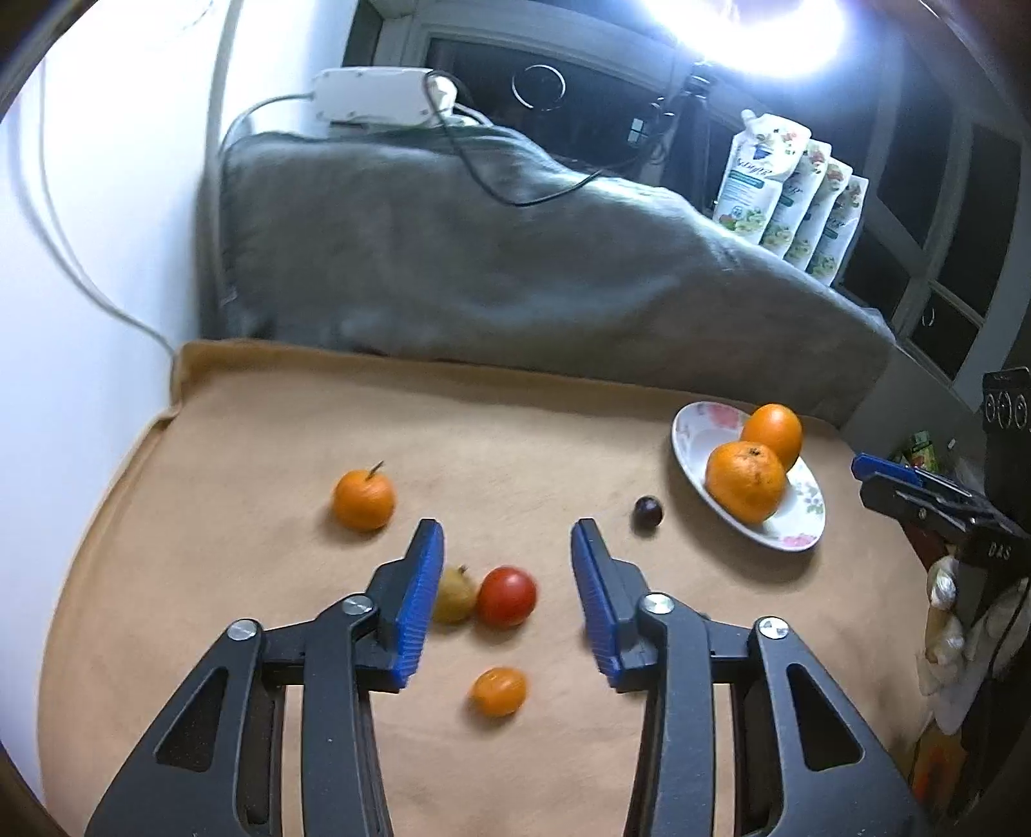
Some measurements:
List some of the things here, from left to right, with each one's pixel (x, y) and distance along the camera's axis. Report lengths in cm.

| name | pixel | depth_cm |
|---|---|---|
| orange fruit | [363, 501] | 20.7 |
| gray cloth | [381, 243] | 26.7 |
| orange fruit | [499, 691] | 14.9 |
| red tomato | [507, 595] | 18.7 |
| dark purple grape | [647, 513] | 25.8 |
| orange fruit | [747, 479] | 25.3 |
| white detergent pouch | [769, 149] | 36.6 |
| orange fruit | [775, 426] | 29.7 |
| white floral plate | [798, 523] | 27.9 |
| white detergent pouch | [799, 190] | 38.8 |

